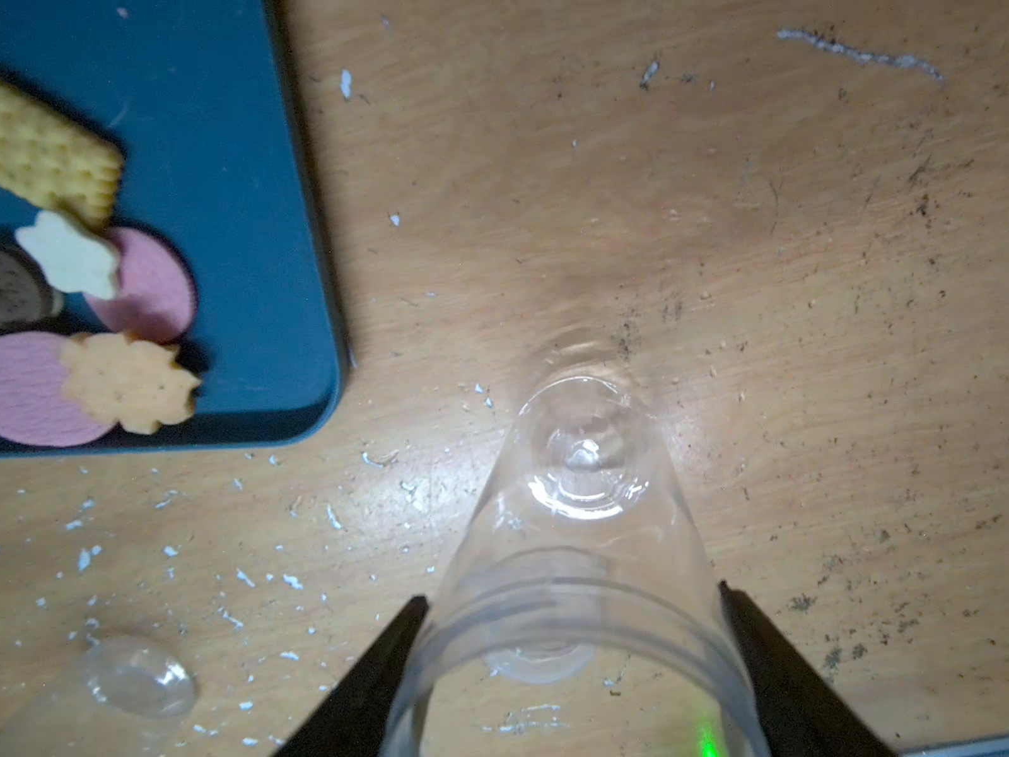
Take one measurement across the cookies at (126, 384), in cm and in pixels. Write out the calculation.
True size ≈ 3.6 cm
Endpoints: (116, 422), (139, 339)
Apparent size = √((139 - 116)² + (422 - 339)²) = 86 px
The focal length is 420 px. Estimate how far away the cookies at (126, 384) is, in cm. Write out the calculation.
Depth = focal length × true size / apparent size = 420 × 3.6 / 86 = 17.6 cm
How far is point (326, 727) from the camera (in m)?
0.063
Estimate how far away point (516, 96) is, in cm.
15.4
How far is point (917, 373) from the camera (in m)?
0.187
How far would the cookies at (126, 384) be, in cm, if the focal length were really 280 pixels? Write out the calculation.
Depth = focal length × true size / apparent size = 280 × 3.6 / 86 = 11.7 cm
